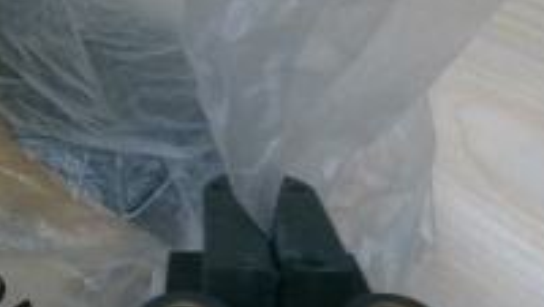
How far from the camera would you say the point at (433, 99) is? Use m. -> around 0.205 metres
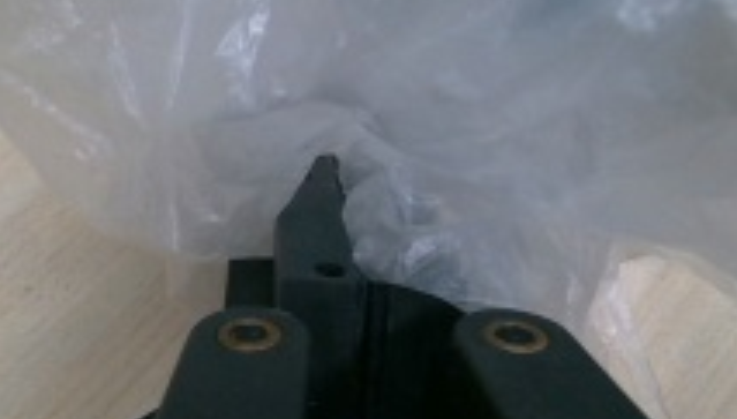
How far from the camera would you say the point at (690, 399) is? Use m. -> around 0.133 metres
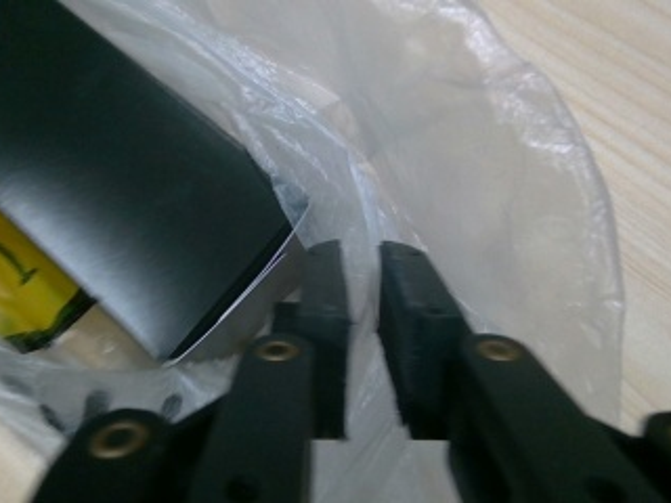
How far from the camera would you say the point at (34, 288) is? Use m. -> around 0.130 metres
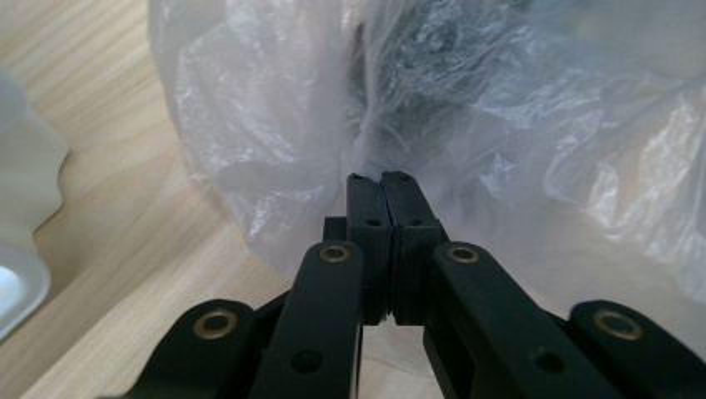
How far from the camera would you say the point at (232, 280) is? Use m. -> around 0.135 metres
